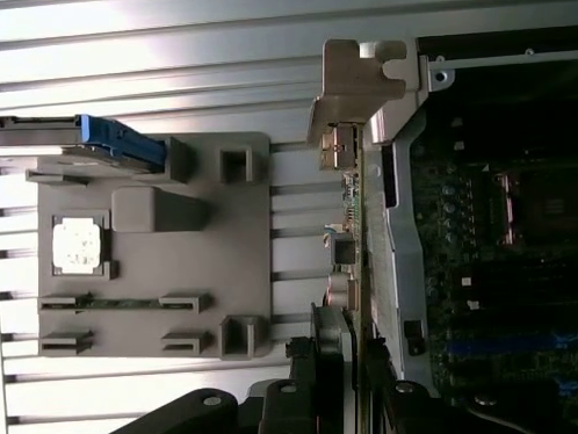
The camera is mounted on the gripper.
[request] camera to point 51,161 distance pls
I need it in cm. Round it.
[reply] 31
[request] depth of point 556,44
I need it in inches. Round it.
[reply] 10
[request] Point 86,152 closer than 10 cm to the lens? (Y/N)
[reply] N
